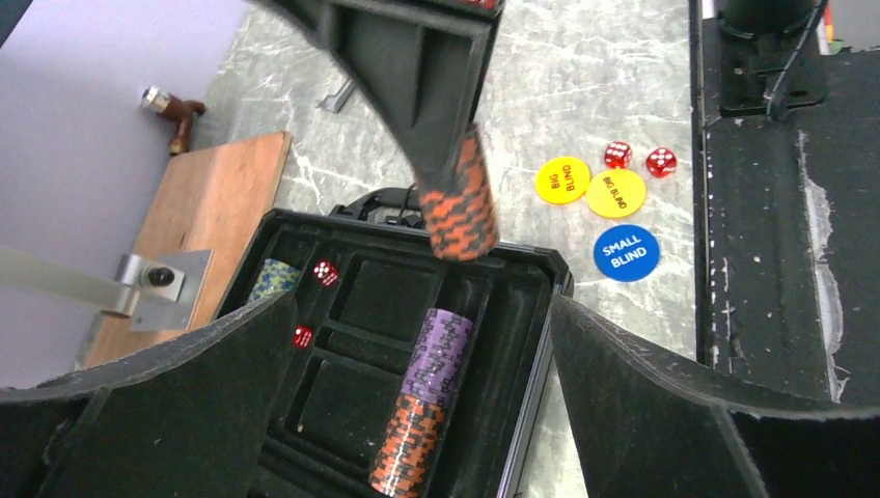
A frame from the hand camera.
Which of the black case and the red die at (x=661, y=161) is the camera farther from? black case
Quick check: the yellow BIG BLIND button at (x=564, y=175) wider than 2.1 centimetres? yes
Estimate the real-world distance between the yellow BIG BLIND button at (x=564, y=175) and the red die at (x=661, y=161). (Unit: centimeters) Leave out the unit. 8.1
